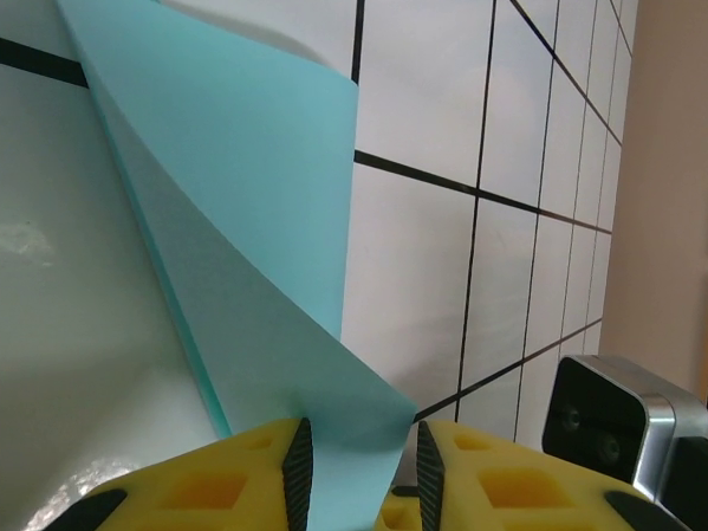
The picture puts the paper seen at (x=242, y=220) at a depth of 11.3cm.
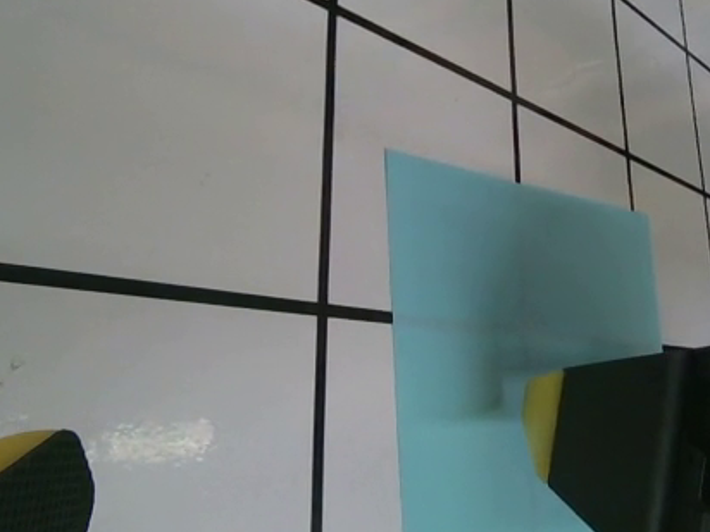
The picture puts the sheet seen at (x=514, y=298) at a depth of 26.4cm.
